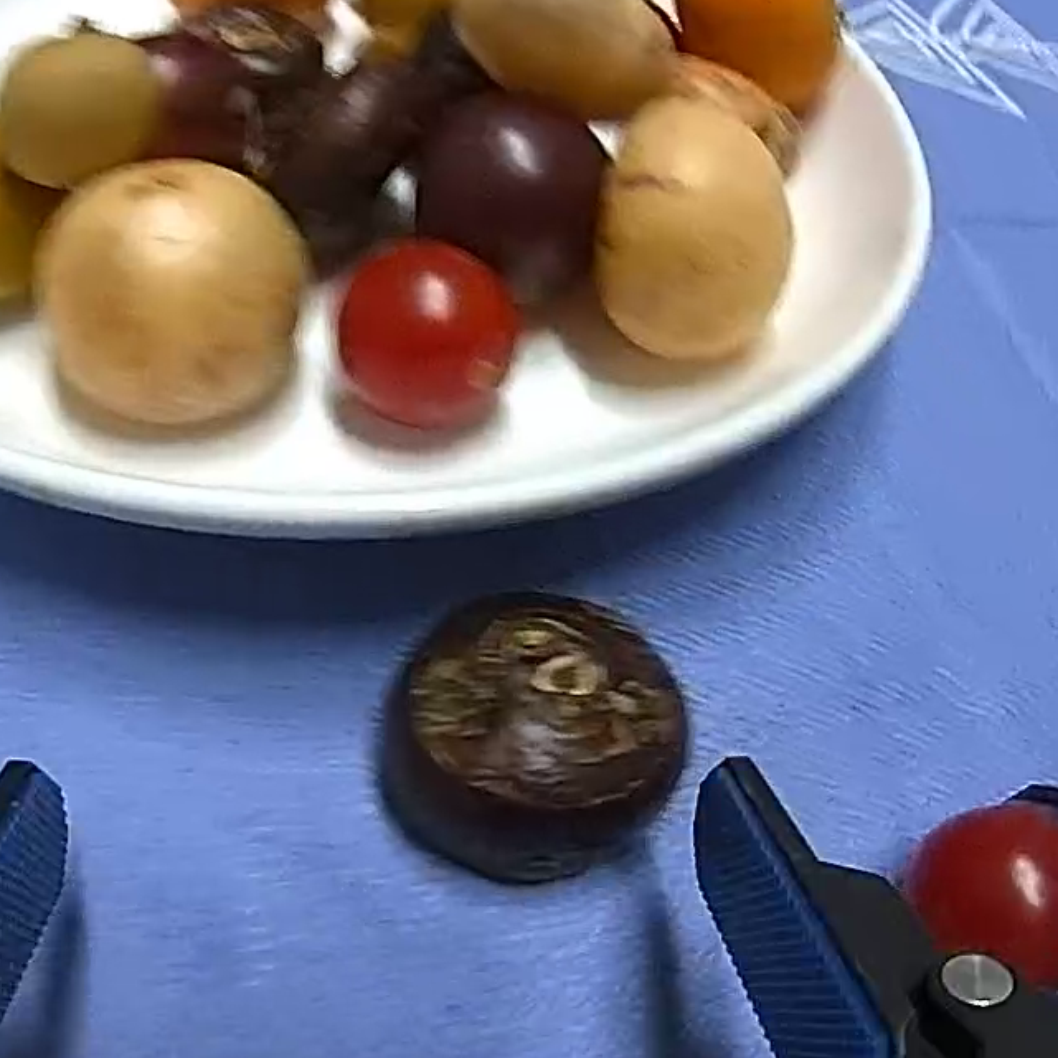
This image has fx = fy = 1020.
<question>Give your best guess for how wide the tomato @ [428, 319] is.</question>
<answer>Around 2.8 cm.</answer>
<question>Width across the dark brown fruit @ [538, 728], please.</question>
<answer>Around 3.9 cm.</answer>
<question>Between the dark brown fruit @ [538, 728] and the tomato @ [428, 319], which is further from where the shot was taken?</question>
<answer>The tomato.</answer>
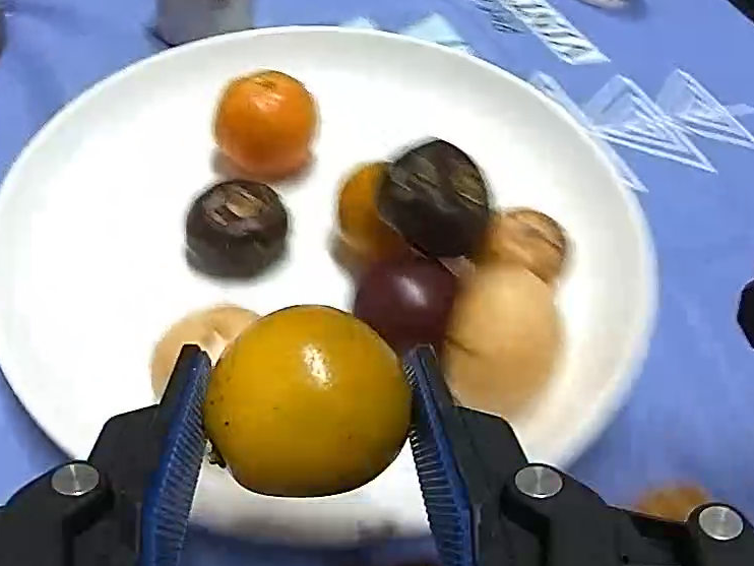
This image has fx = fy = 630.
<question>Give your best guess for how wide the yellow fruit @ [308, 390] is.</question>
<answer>Around 3.6 cm.</answer>
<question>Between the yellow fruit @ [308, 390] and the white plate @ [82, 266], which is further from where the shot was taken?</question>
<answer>The white plate.</answer>
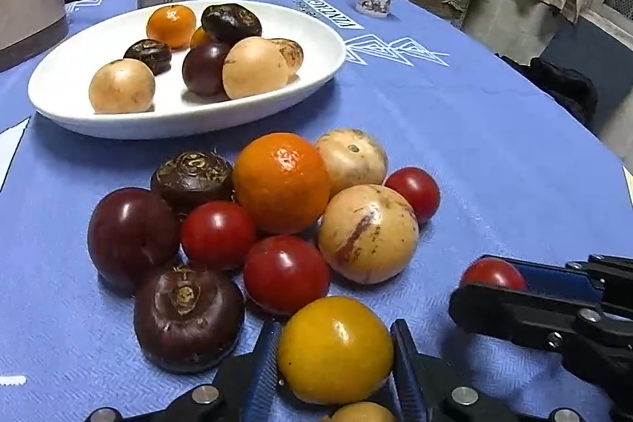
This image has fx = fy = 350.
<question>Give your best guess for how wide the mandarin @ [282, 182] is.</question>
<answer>Around 3.8 cm.</answer>
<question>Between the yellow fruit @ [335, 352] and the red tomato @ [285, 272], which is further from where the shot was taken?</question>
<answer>The red tomato.</answer>
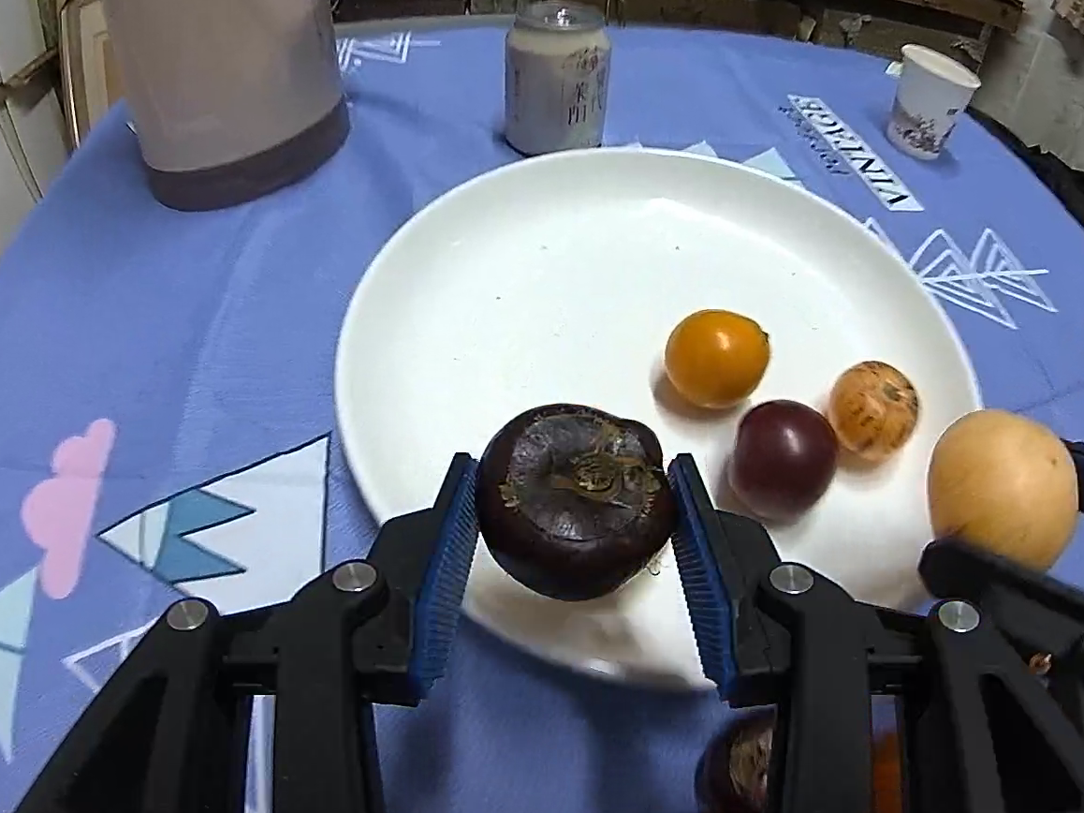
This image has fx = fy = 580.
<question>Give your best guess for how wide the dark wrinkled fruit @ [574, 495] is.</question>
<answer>Around 3.7 cm.</answer>
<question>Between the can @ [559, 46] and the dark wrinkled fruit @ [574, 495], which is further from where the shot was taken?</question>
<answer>The can.</answer>
